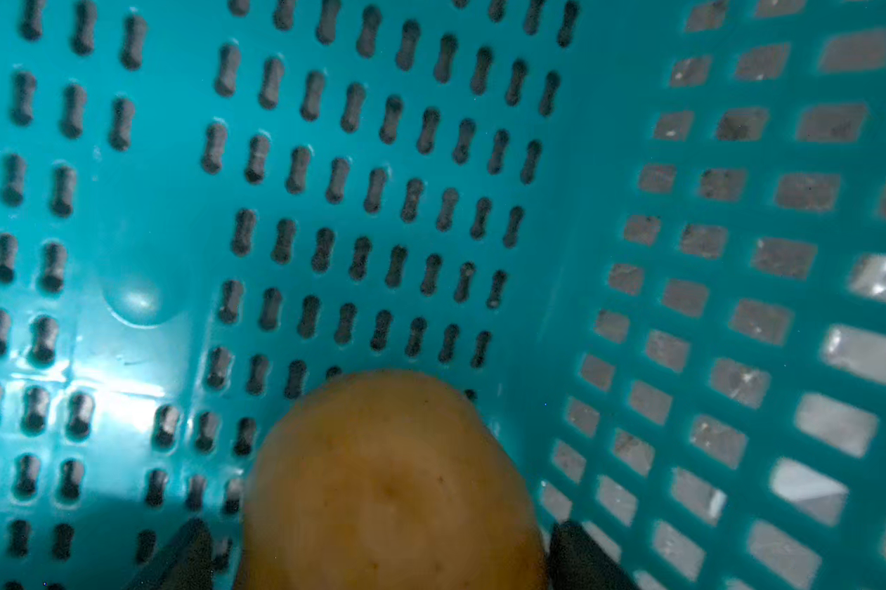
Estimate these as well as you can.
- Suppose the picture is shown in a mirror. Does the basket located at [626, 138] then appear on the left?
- Yes
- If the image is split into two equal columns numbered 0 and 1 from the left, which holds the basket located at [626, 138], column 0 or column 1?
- Column 1
